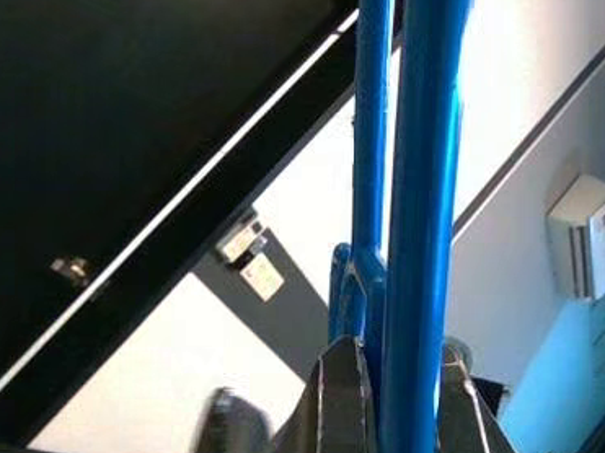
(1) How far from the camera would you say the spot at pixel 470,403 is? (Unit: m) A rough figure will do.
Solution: 0.08 m, roughly.
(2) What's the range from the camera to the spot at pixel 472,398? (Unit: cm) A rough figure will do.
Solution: Approximately 8 cm.
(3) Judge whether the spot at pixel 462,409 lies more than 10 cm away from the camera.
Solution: no
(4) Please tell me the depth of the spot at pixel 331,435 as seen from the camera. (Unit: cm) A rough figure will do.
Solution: The spot at pixel 331,435 sits about 7 cm away.
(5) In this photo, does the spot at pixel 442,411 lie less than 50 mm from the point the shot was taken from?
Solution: no
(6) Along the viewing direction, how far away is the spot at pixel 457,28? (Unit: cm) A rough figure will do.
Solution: 6 cm, roughly.
